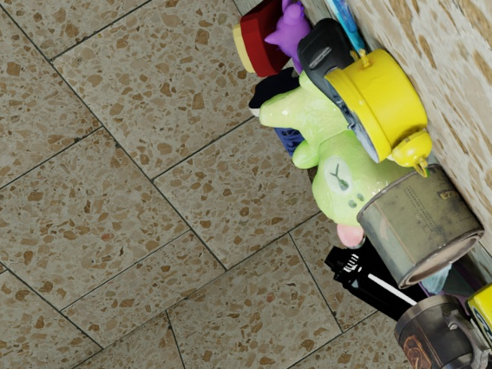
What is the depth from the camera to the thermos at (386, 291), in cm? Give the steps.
Edges: (324, 260), (469, 288)
Real size parallel to the image plane ~ 19.7 cm
Size in pixels = sqrt((469 - 324)**2 + (288 - 260)**2) = 148 px
Focal length ~ 800 px
Distance = focal length * real size / size in pixels = 800 * 19.7 / 148 = 106.5 cm
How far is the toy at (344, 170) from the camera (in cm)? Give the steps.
Edges: (252, 108), (369, 202)
Real size parallel to the image plane ~ 16.2 cm
Size in pixels = sqrt((369 - 252)**2 + (202 - 108)**2) = 150 px
Distance = focal length * real size / size in pixels = 800 * 16.2 / 150 = 86.4 cm
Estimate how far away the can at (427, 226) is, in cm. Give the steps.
Edges: (379, 255), (463, 198)
Real size parallel to the image plane ~ 9.0 cm
Size in pixels = sqrt((463 - 379)**2 + (255 - 198)**2) = 102 px
Distance = focal length * real size / size in pixels = 800 * 9.0 / 102 = 70.6 cm
